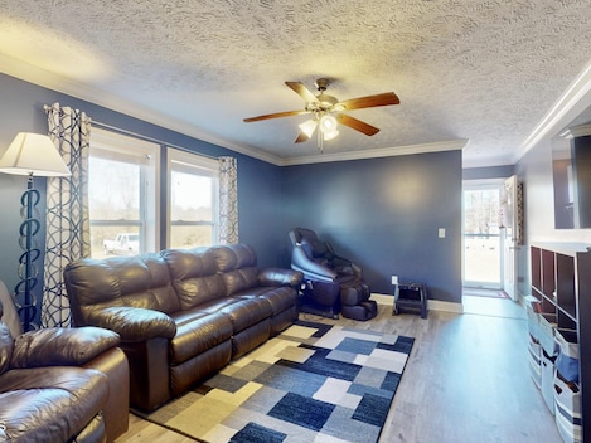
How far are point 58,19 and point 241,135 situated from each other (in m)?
2.30

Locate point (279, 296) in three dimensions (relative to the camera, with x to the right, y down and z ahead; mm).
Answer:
(-167, 815, 3320)

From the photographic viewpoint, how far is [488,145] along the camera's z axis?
4193 millimetres

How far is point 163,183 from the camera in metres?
3.48

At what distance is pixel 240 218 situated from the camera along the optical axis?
451 cm

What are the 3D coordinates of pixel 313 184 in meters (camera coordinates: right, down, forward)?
(0.32, -0.64, 5.20)

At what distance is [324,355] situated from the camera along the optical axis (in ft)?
9.33

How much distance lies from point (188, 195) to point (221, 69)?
6.60 ft

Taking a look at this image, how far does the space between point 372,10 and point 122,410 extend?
263cm

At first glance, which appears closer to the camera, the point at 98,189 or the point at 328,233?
the point at 98,189

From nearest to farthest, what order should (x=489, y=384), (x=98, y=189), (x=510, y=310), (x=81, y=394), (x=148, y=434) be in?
(x=81, y=394) < (x=148, y=434) < (x=489, y=384) < (x=98, y=189) < (x=510, y=310)

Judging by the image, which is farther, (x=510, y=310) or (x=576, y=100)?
(x=510, y=310)

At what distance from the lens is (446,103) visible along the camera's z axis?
2797 mm

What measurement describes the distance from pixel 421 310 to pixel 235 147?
11.2ft

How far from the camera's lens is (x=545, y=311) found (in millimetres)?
2361

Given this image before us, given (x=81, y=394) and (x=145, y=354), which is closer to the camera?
(x=81, y=394)

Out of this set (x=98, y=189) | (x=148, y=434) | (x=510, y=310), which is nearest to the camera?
(x=148, y=434)

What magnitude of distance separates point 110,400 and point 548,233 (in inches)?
167

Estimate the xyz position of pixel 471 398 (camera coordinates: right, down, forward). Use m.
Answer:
(1.26, 1.26, 2.09)

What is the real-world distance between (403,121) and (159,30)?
2.52 m

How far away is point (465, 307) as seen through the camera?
4.29m

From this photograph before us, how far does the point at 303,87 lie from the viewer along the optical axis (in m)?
2.03

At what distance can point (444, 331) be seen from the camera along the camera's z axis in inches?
134
